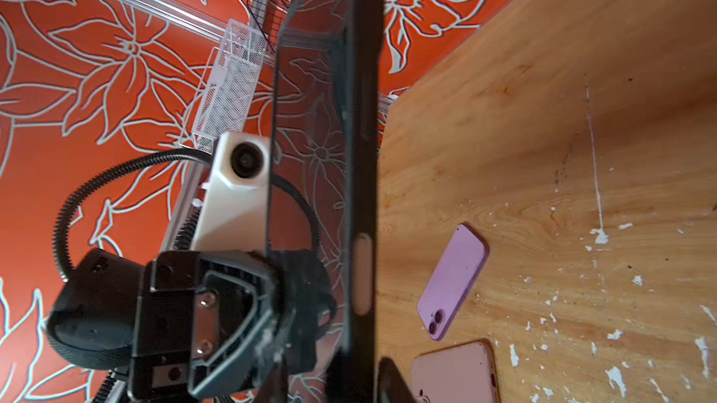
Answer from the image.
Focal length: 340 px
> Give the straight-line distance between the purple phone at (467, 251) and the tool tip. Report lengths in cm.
~39.8 centimeters
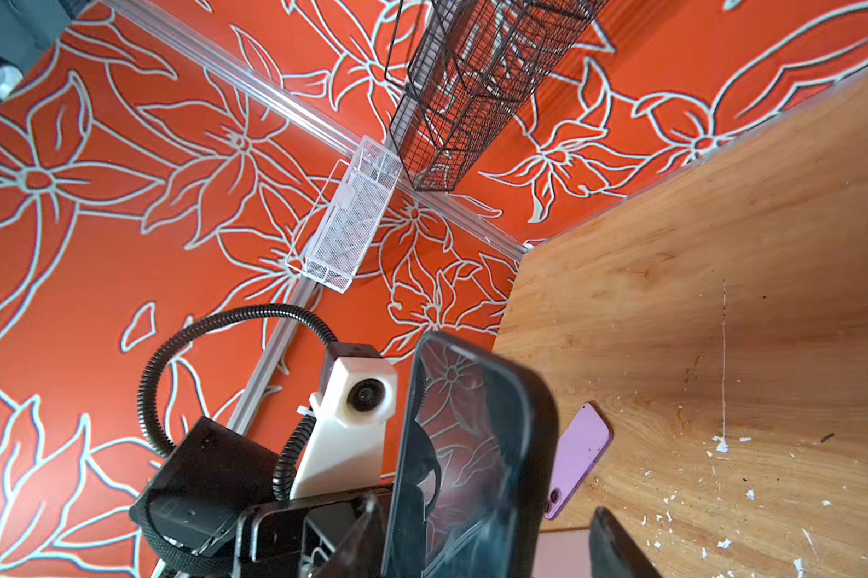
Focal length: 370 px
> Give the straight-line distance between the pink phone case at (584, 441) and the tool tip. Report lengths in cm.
~42.6 centimeters
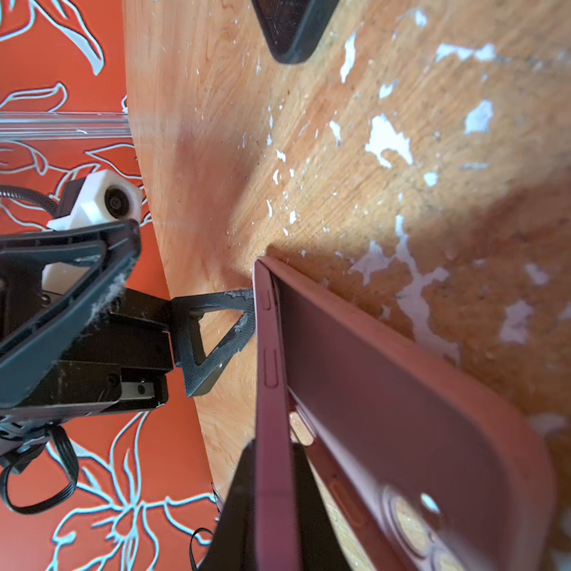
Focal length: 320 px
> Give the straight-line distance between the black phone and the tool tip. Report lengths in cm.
~13.3 centimeters
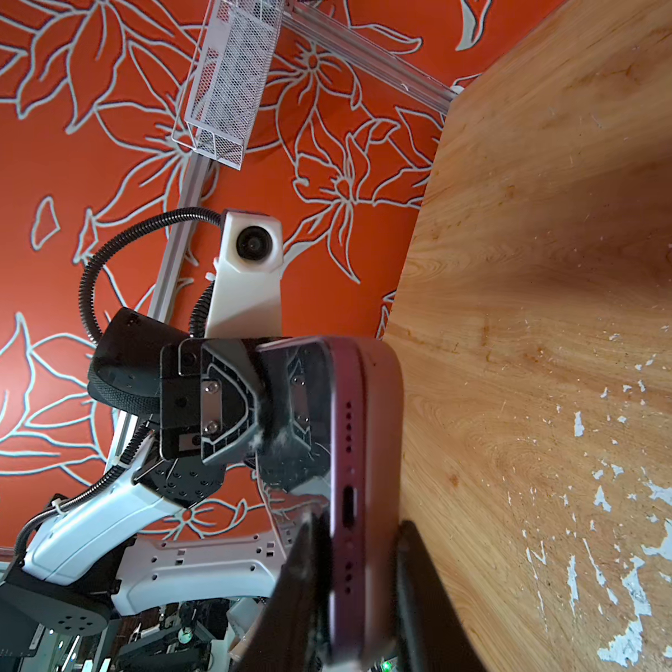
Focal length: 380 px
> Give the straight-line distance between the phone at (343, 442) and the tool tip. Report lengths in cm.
~2.8 centimeters
